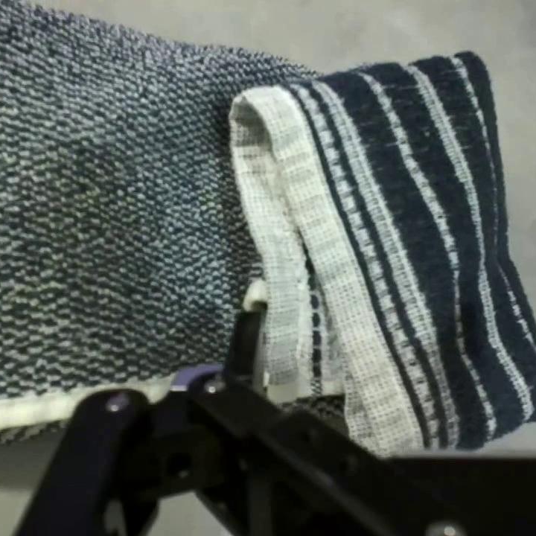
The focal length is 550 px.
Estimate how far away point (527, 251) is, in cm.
27.8
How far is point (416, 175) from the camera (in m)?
0.187
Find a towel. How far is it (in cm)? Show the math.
Position in the image: (403, 330)
Opposite edges: (349, 71), (423, 447)
Span in pixels = sqrt((423 - 349)^2 + (447 - 71)^2) = 383 px
Actual span: about 12.8 cm
Distance from the camera = focal length * actual span / span in pixels = 550 * 12.8 / 383 = 18.4 cm
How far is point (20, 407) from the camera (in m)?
0.141
